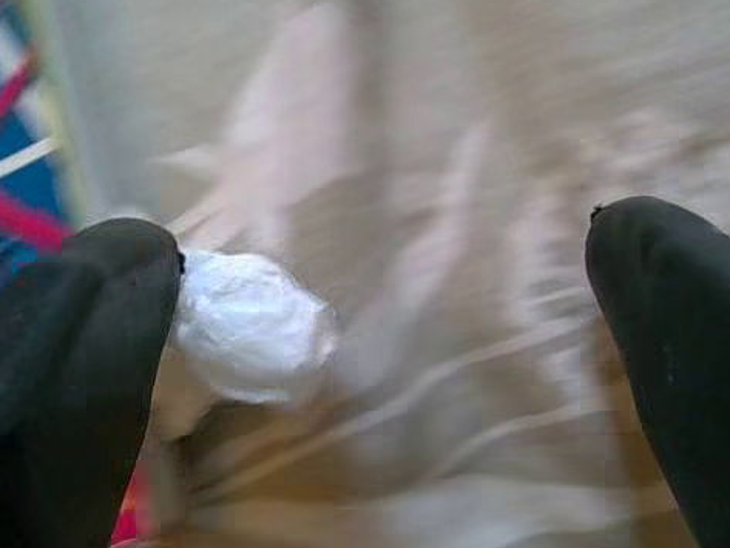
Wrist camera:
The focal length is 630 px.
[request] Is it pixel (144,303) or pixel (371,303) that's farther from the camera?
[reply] pixel (371,303)
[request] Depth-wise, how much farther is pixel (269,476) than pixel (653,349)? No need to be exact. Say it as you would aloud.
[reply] four centimetres
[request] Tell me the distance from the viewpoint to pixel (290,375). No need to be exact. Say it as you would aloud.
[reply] nine centimetres
